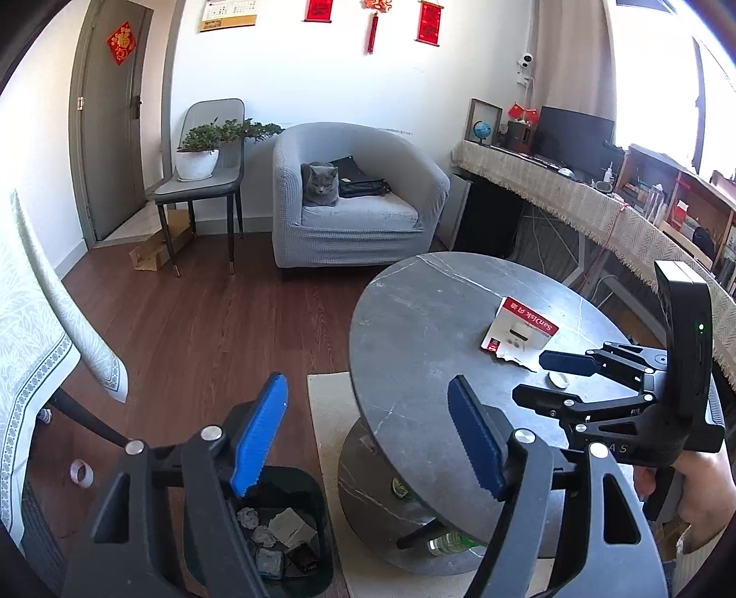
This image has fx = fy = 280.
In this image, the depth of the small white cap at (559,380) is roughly 25.6 centimeters.
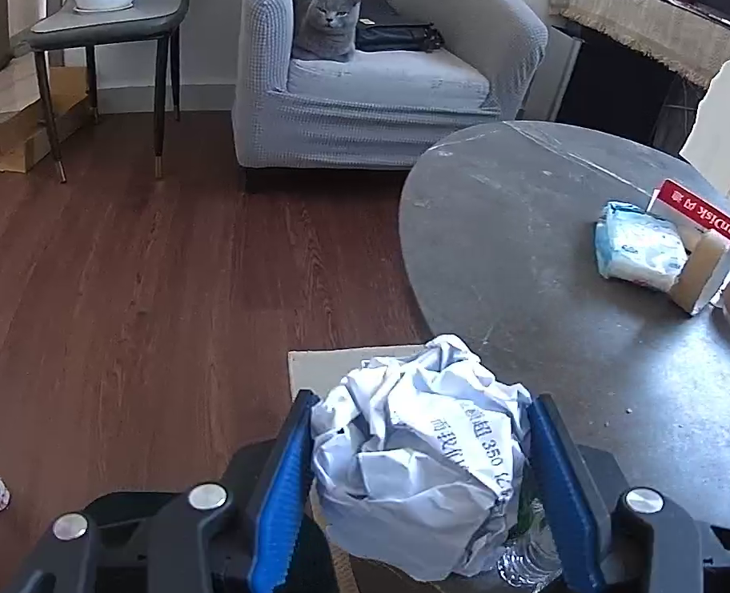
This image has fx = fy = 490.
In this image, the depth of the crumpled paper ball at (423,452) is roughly 9.6 centimeters.
